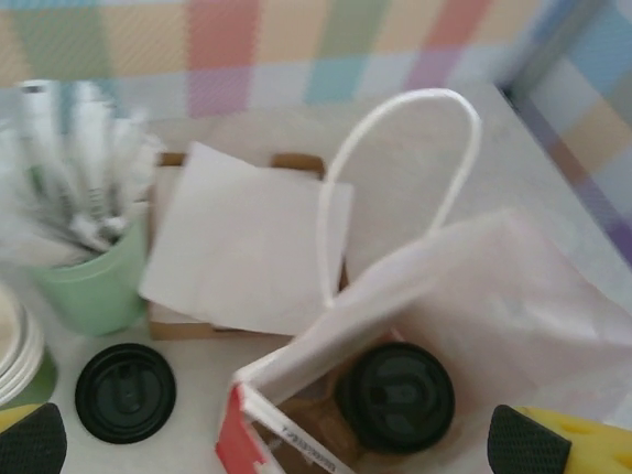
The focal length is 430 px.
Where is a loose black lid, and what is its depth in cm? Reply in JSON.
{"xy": [126, 392], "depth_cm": 41.0}
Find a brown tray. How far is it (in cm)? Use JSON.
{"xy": [175, 326], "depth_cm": 42.5}
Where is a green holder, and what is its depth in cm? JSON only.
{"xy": [93, 289], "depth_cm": 35.2}
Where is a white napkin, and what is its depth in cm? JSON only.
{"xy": [241, 243], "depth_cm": 47.5}
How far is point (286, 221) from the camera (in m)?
0.494
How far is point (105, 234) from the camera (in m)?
0.314
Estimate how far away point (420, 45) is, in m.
0.631
